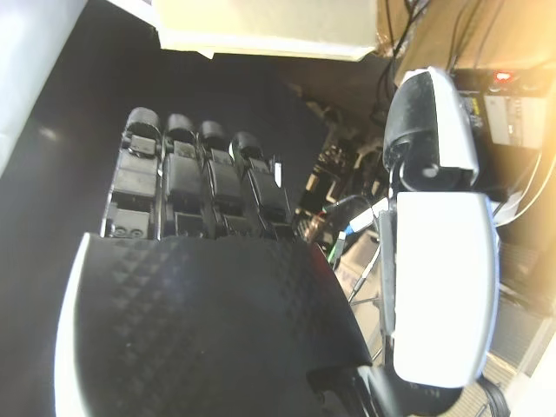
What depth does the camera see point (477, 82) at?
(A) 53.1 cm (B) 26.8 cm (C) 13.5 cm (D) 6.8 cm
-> (A) 53.1 cm
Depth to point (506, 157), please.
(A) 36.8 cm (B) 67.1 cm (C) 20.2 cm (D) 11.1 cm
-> (B) 67.1 cm
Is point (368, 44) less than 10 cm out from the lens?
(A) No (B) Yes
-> (A) No
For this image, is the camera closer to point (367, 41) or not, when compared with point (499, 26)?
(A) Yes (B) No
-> (A) Yes
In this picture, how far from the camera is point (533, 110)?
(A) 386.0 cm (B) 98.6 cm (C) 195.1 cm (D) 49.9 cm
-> (D) 49.9 cm
